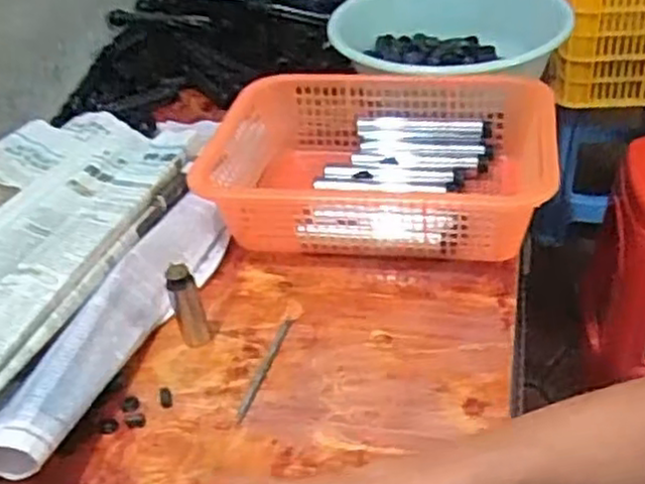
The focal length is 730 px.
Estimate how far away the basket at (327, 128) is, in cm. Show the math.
Opposite edges: (191, 163), (558, 170)
Actual size ≈ 38.3 cm
Apparent size = √((558 − 191)² + (170 − 163)²) = 367 px
Depth = focal length × actual size ÷ apparent size = 730 × 38.3 ÷ 367 = 76.2 cm
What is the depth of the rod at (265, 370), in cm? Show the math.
Opposite edges: (290, 317), (236, 422)
Actual size ≈ 9.7 cm
Apparent size = √((290 − 236)² + (422 − 317)²) = 118 px
Depth = focal length × actual size ÷ apparent size = 730 × 9.7 ÷ 118 = 60.0 cm
